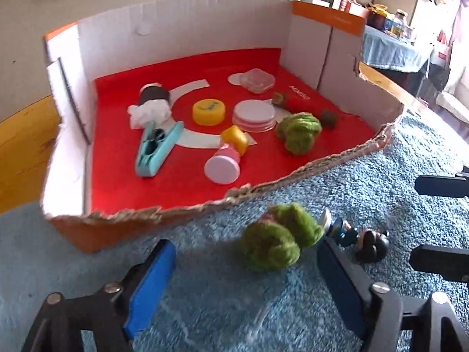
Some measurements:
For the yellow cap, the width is 0.030 m.
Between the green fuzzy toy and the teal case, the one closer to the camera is the green fuzzy toy.
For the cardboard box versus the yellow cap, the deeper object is the yellow cap.
